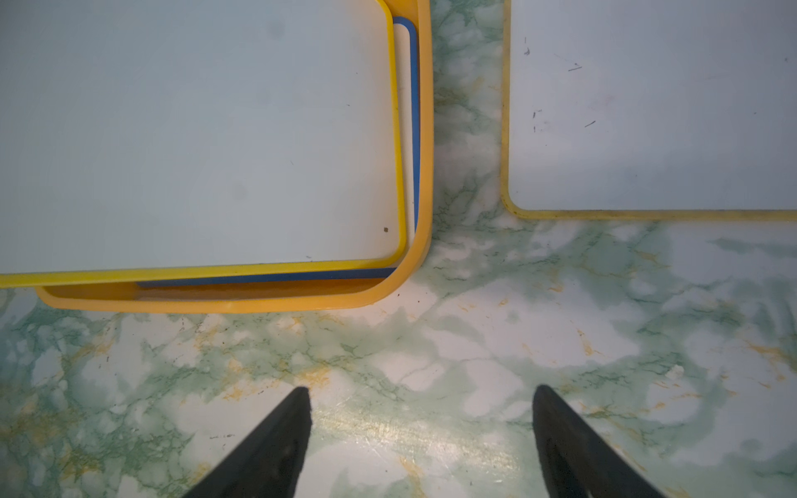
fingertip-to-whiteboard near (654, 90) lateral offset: 17.5 cm right
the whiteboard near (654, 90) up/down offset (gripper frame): 9.1 cm up
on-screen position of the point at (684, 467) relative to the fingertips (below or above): below
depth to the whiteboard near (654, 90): 20.3 cm
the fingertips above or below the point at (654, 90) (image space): below
